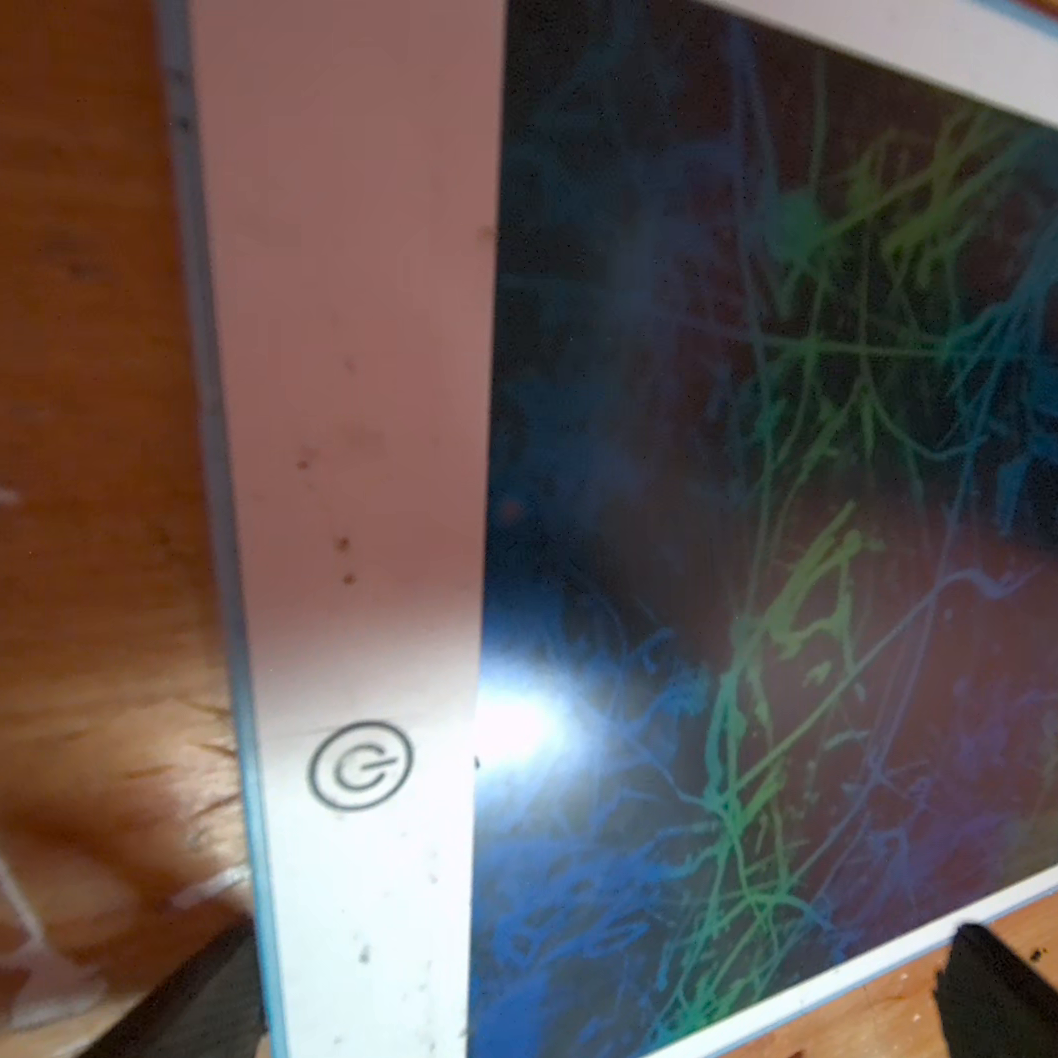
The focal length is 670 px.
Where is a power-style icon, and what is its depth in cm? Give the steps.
Position in the image: (365, 756)
Endpoints: (324, 802), (397, 729)
Apparent span = sqrt((397 - 324)^2 + (802 - 729)^2) = 103 px
Real span: about 1.3 cm
Distance from the camera = focal length * real span / apparent span = 670 * 1.3 / 103 = 8.5 cm
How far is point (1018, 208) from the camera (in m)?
0.11
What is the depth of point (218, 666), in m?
0.08
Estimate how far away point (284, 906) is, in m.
0.09
